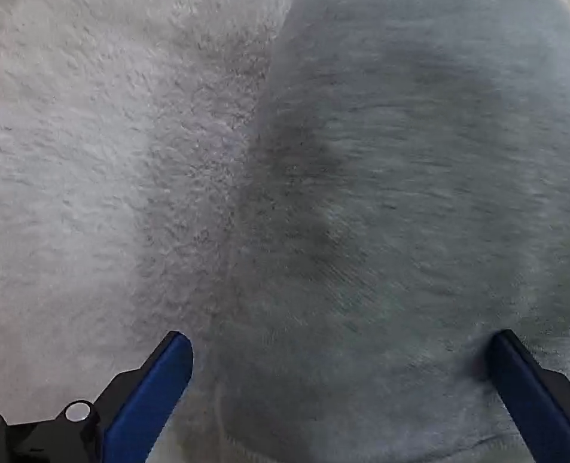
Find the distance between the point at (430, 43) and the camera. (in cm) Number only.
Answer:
8.4
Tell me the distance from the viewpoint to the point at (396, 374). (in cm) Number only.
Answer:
9.1
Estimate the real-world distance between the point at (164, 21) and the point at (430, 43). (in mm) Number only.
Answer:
120
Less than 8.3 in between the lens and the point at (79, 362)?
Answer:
yes
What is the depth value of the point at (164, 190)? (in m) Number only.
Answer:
0.147
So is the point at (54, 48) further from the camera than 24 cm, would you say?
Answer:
no
